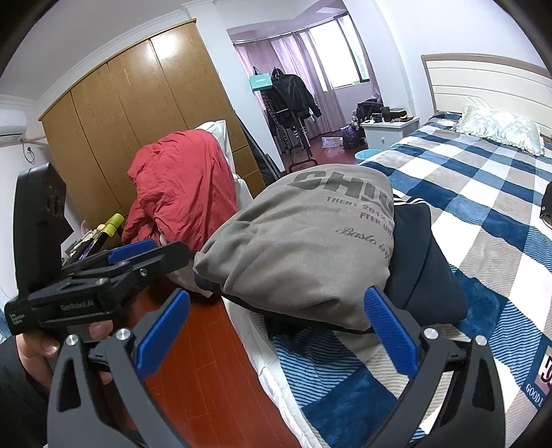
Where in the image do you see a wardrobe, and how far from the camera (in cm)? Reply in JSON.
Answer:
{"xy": [138, 120], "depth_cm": 129.4}

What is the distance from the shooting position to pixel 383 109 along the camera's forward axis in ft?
5.16

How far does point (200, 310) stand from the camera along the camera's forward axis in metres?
1.22

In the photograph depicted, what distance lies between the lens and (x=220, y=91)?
1510mm

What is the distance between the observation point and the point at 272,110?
2183 mm

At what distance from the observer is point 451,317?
0.738ft

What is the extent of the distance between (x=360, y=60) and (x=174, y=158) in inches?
140.02

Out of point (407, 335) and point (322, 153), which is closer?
point (407, 335)

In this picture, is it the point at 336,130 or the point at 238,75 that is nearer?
the point at 238,75

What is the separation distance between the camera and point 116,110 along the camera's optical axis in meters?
1.16

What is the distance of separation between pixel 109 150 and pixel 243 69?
1592mm

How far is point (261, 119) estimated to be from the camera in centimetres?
211.1

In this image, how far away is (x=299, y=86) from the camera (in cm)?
207.7

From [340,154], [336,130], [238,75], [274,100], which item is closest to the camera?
[238,75]

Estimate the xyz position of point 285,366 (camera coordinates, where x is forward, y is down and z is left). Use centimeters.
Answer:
(29.7, 22.5, -1.1)

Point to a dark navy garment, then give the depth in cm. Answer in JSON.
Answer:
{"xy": [424, 272], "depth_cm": 29.7}

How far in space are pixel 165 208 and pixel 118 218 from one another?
0.87 metres

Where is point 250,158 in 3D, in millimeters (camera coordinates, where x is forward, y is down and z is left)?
(1859, -656, 263)

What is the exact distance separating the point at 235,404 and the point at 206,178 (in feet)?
3.49
